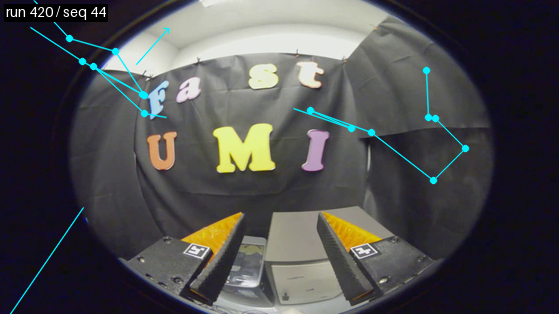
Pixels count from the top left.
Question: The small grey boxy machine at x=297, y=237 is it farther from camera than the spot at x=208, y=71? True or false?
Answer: False

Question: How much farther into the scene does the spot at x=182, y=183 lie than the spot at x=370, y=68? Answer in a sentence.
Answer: The spot at x=182, y=183 sits 10.8 in further back.

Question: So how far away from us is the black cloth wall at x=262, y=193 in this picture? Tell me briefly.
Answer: About 33.5 in from the camera.

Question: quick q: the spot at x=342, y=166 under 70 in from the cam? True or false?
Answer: True

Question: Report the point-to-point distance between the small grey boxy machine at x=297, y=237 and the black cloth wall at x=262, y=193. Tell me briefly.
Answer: Just about 21.1 in.

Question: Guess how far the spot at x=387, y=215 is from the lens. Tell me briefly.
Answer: Looks like 24.2 in.

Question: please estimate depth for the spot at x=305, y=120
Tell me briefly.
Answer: Roughly 33.4 in from the viewpoint.

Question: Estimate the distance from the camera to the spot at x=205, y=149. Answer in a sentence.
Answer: Its depth is about 32.0 in.

